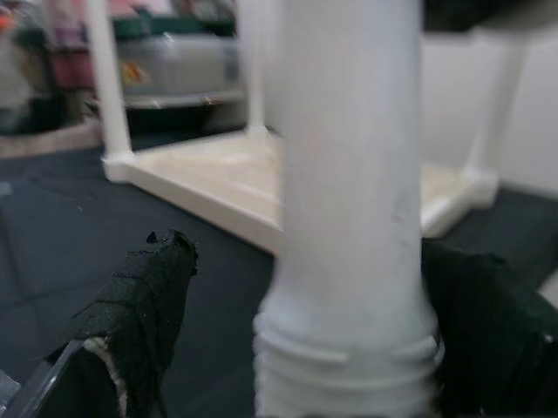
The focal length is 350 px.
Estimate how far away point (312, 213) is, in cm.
8.4
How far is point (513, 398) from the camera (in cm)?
6.1
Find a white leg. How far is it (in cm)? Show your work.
Pixel: (101, 37)
Edge pixels: (97, 91), (120, 88)
Span in the image = √((120 − 97)² + (91 − 88)²) = 23 px
True span ≈ 3.6 cm
Distance = focal length × true span ÷ span in the image = 350 × 3.6 ÷ 23 = 54.8 cm
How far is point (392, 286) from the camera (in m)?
0.08
